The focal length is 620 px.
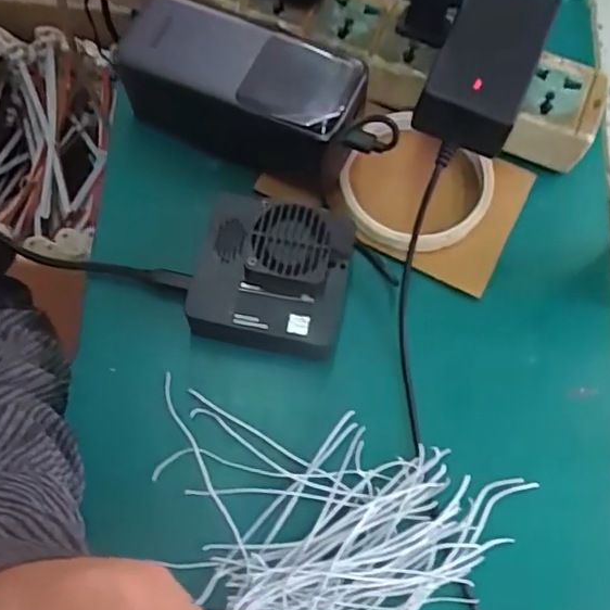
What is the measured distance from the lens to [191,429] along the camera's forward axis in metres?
0.315

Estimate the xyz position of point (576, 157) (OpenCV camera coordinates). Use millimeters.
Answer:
(155, -83, 366)

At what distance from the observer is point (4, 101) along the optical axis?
3.686 feet

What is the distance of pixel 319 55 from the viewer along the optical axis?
330 mm

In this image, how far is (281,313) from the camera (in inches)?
12.11

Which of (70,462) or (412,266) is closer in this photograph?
(70,462)

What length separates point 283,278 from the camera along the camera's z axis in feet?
0.992

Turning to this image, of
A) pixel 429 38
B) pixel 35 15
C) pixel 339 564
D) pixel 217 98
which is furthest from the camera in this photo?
pixel 35 15

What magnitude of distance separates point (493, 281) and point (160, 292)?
185 mm

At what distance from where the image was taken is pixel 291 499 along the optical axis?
12.00 inches

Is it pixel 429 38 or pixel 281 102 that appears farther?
pixel 429 38

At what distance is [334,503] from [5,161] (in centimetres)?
110.5

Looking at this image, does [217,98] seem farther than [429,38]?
No

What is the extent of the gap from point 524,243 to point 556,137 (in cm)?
6.0

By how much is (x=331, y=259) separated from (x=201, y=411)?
0.337 ft

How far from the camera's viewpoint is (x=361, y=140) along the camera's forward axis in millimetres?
324

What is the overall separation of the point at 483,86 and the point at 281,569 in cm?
25.3

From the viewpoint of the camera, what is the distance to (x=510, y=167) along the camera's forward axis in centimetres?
37.9

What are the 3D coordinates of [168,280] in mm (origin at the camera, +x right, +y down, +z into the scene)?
(-73, -13, 333)

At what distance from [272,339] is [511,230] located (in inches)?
6.08

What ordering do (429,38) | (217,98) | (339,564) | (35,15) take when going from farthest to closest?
(35,15), (429,38), (217,98), (339,564)

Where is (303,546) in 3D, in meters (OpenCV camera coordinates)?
(-0.001, 0.118, 0.296)

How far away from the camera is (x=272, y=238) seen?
30.8 centimetres
